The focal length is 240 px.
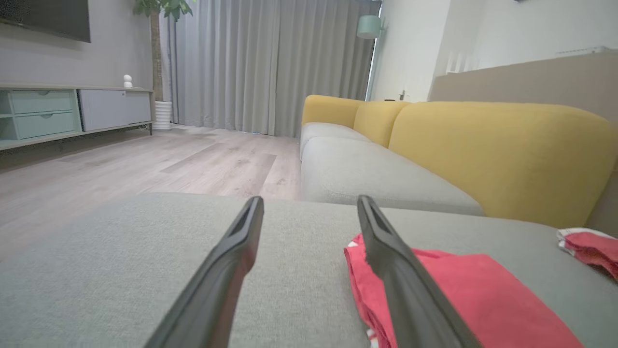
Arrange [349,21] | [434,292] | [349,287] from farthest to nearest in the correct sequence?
[349,21], [349,287], [434,292]

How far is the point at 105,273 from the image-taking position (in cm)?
25.2

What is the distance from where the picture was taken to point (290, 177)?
1.84m

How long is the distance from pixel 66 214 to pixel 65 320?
1.18 meters

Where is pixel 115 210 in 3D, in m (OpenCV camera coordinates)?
(-0.334, 0.045, 0.397)

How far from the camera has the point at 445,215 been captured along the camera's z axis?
52.2cm

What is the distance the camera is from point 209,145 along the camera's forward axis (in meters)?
2.54

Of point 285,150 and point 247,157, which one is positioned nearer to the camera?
point 247,157

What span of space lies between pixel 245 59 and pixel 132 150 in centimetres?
216.5

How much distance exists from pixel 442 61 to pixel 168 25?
11.869ft

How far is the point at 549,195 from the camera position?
2.197 feet

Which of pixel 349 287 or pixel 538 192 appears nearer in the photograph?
pixel 349 287

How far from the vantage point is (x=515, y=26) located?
1.37m

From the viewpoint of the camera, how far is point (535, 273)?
0.33 meters

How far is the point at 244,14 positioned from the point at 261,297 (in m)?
4.01

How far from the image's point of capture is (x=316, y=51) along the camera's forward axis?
3.44 metres

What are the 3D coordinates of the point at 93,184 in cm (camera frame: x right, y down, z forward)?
(-123.6, 0.2, 130.5)

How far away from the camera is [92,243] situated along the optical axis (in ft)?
0.98

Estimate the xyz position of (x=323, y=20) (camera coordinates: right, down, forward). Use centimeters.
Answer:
(21.0, -234.5, 331.9)

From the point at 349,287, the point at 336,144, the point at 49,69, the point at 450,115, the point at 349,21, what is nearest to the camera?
the point at 349,287

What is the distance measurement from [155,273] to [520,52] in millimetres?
2002

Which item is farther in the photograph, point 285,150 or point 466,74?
point 285,150

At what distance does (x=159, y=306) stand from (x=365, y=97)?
387.5 centimetres
